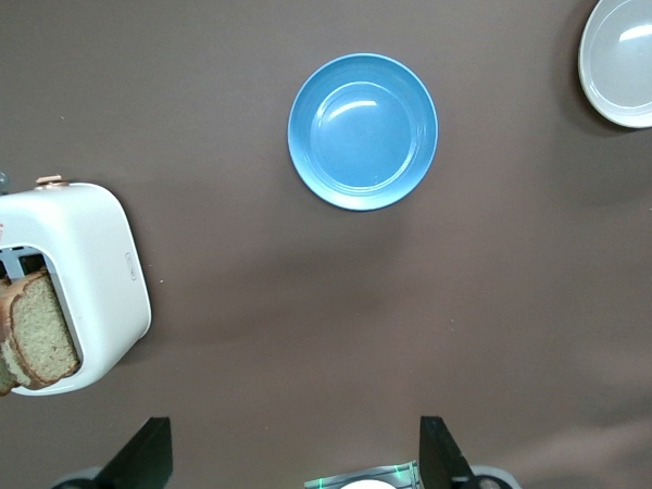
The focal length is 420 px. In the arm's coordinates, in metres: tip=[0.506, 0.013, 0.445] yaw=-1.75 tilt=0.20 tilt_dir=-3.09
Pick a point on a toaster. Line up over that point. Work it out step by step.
Toaster: pixel (63, 227)
Going straight down, the gripper lands at: (301, 220)
Offset right in the picture: about -0.246 m
Offset up in the picture: about 0.028 m
Picture right, in the arm's axes = (cos(yaw), sin(yaw)) = (cos(-1.75), sin(-1.75)) = (-0.178, -0.984)
Picture up, in the arm's axes = (-sin(yaw), cos(yaw)) = (0.984, -0.178)
Move = offset right * picture right + offset up * picture up = -0.246 * (-0.178, -0.984) + 0.028 * (0.984, -0.178) = (0.071, 0.237) m
Goal = tip + move = (0.506, 0.013) + (0.071, 0.237) = (0.577, 0.250) m
Distance to move = sqrt(0.071^2 + 0.237^2) = 0.247 m
Lined up before the move (within 0.02 m)? 0.247 >= 0.02, so no
